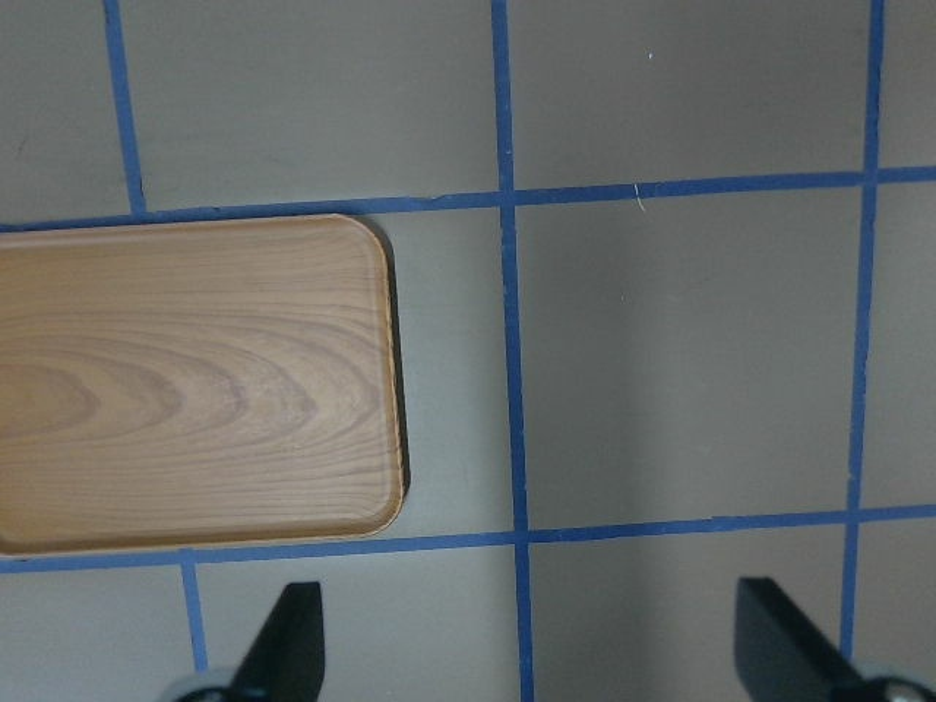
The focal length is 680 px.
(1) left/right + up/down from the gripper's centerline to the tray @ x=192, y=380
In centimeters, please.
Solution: left by 20.4 centimeters, then up by 0.6 centimeters
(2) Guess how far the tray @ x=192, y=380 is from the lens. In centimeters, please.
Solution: approx. 46.2 centimeters
